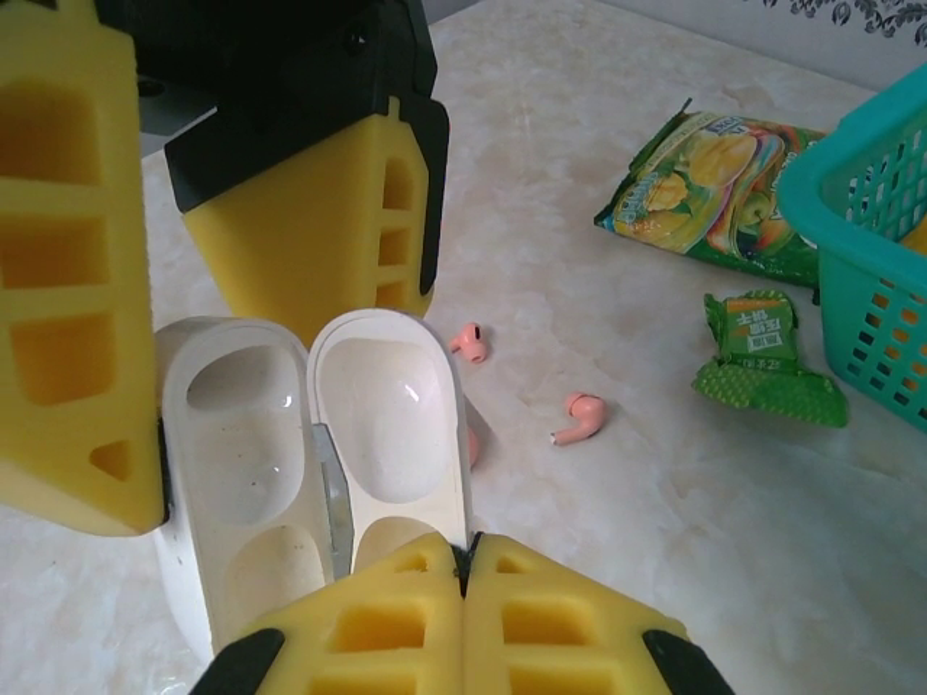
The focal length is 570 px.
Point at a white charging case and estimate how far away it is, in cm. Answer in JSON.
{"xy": [320, 459], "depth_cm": 8.9}
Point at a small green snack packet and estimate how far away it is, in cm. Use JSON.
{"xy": [755, 372], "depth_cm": 26.3}
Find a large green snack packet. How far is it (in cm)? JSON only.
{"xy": [697, 196], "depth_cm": 34.1}
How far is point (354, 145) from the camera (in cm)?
10.0
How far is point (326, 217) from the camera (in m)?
0.10
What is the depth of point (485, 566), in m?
0.08
